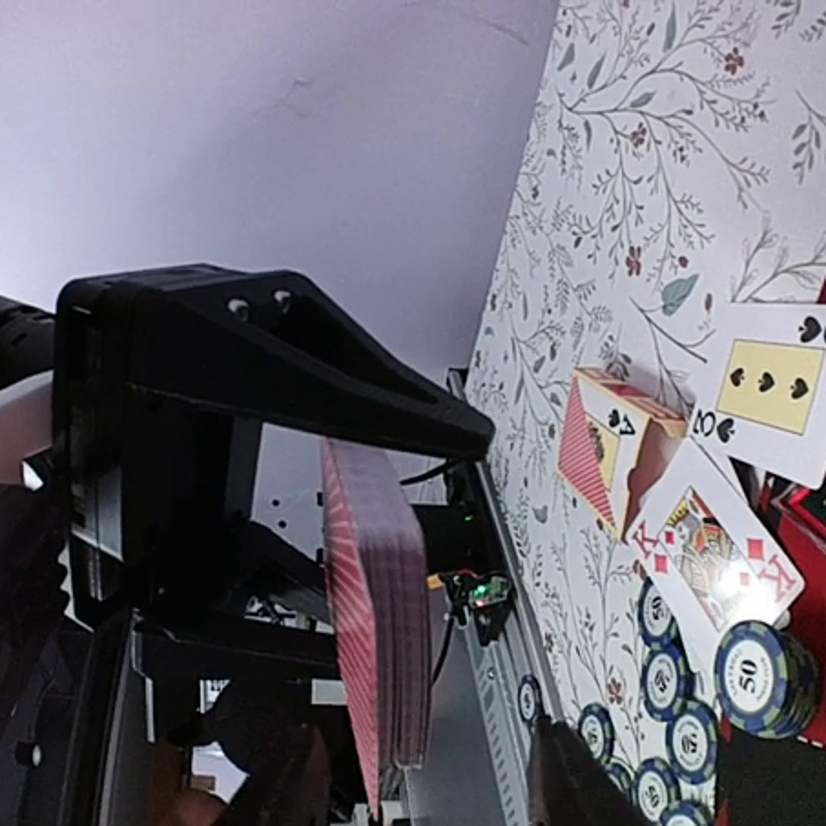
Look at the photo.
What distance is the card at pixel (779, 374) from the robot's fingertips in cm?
18.7
